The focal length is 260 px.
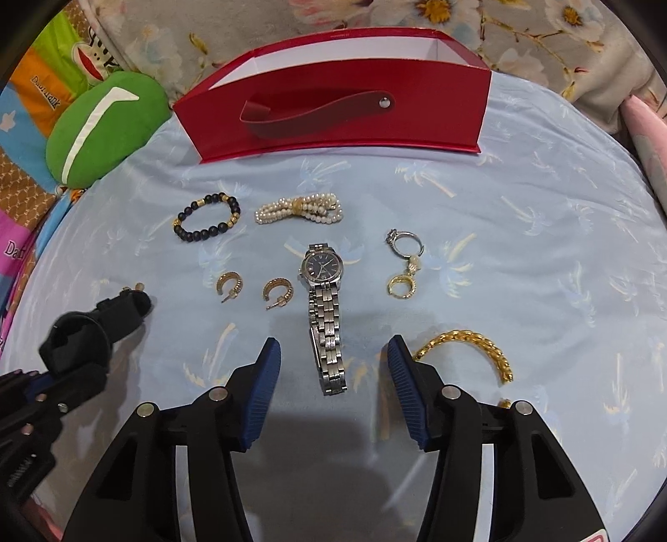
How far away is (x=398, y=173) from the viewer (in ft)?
0.659

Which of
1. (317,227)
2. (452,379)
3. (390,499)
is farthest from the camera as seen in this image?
(317,227)

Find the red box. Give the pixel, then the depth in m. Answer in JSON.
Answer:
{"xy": [333, 99], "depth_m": 0.193}

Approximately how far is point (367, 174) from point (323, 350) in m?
0.150

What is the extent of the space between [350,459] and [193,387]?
0.309ft

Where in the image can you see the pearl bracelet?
(300,208)

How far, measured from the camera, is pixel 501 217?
16.6 centimetres

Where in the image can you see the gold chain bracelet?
(471, 343)

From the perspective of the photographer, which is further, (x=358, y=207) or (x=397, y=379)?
(x=358, y=207)

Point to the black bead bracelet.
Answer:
(206,217)

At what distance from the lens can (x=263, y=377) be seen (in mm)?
89

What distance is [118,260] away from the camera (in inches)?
7.69

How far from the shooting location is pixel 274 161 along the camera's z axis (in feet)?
0.762

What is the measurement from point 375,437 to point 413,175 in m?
0.193

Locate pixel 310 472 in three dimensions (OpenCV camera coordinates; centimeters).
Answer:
(-1.1, 8.9, 9.5)

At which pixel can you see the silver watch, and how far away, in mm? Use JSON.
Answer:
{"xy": [323, 308], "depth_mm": 137}

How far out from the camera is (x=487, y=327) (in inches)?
4.84

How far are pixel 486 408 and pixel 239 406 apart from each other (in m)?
0.080

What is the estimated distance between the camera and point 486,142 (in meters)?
0.230

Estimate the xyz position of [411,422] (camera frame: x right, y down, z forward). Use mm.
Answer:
(26, 48, 76)

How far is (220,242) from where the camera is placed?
7.16 inches

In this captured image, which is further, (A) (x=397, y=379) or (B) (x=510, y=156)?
(B) (x=510, y=156)
